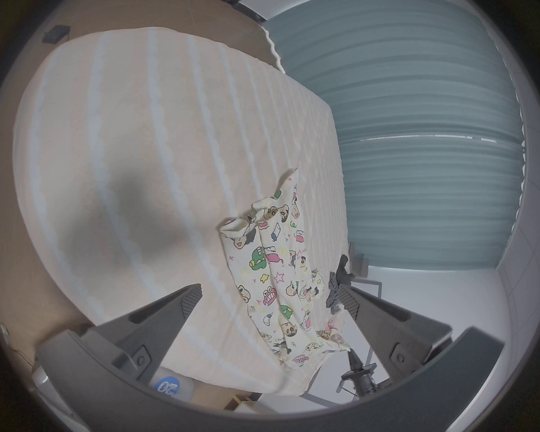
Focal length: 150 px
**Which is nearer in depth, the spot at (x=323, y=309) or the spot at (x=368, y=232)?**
spot at (x=323, y=309)

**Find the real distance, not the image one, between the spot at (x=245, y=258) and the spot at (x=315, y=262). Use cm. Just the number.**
45.0

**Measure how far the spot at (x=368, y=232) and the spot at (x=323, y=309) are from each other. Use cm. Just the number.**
124.4

